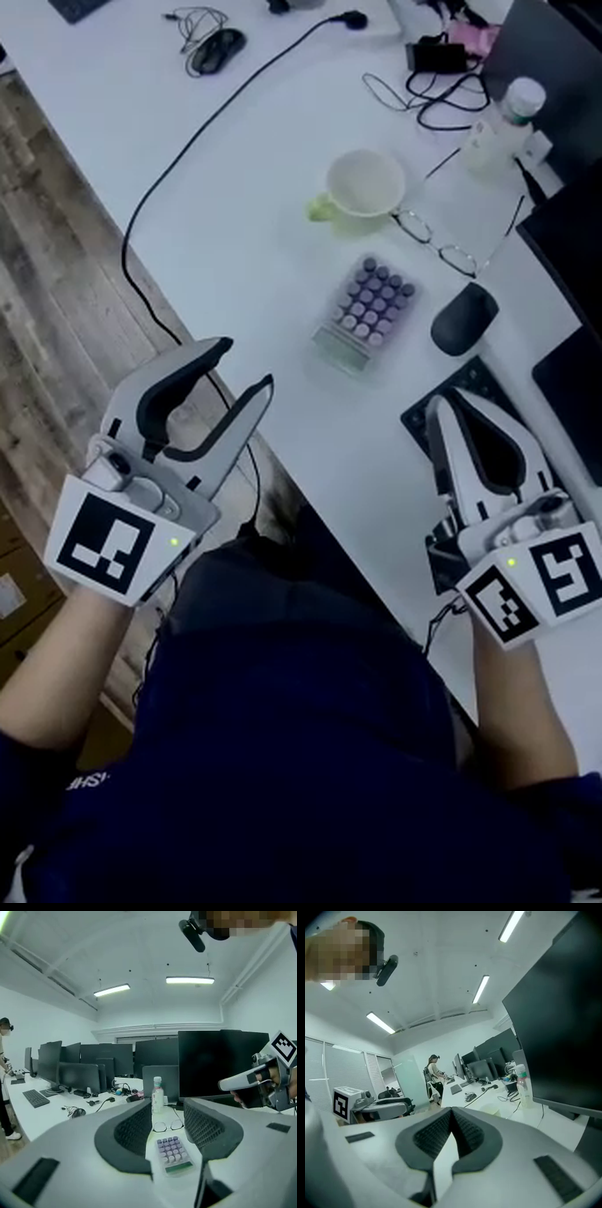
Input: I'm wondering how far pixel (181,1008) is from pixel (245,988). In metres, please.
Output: about 2.15 m
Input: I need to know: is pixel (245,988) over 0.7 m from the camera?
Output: yep
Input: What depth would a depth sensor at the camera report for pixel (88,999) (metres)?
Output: about 3.45 m
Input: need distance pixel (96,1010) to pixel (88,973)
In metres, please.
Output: about 2.03 m
